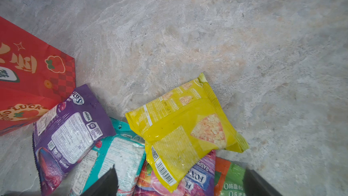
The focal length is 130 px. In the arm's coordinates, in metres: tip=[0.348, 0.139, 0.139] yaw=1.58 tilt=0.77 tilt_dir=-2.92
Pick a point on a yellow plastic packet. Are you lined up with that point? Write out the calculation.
Yellow plastic packet: at (182, 129)
Spot straight below the gripper: (189, 165)
Offset right in the picture ≈ -0.010 m
Offset up in the picture ≈ 0.036 m
Picture right, in the arm's axes = (cos(yaw), sin(yaw)) = (cos(1.58), sin(1.58)) = (-0.009, 1.000)
Picture up, in the arm's axes = (-sin(yaw), cos(yaw)) = (-1.000, -0.009)
Move = offset right × picture right + offset up × picture up = -0.010 × (-0.009, 1.000) + 0.036 × (-1.000, -0.009) = (-0.036, -0.010) m
Target = tip + move = (0.348, 0.139) + (-0.036, -0.010) = (0.312, 0.129) m
Distance to move = √((-0.036)² + (-0.010)²) = 0.037 m
Lined up (within 0.02 m)? 0.037 ≥ 0.02, so no
